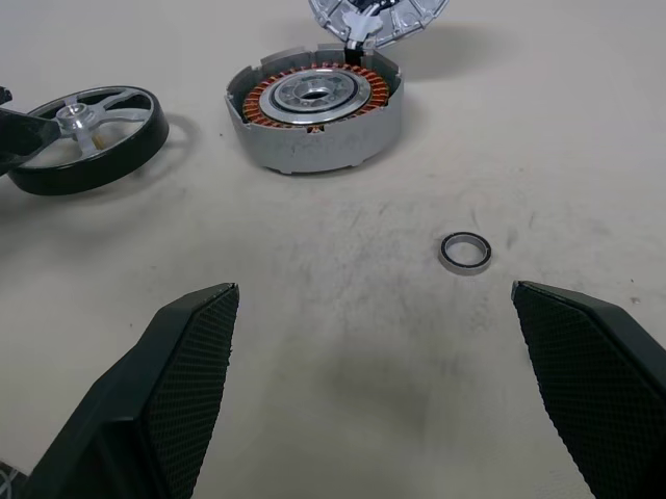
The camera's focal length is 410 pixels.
the spot at pixel (93, 123) distance from lens:
20.6 cm
spatial distance the spot at pixel (25, 131) to the spot at pixel (93, 123):
3.0 cm
the spot at pixel (153, 114) camera depth:
21.1 cm
sensor-to-spot at pixel (360, 356) distance:
13.4 cm
sensor-to-spot at pixel (458, 293) distance:
14.5 cm
the spot at pixel (487, 412) z distance from camera:
11.6 cm
the spot at pixel (25, 131) z-depth:
18.7 cm
the spot at pixel (279, 333) / the spot at pixel (153, 114) distance:
14.1 cm
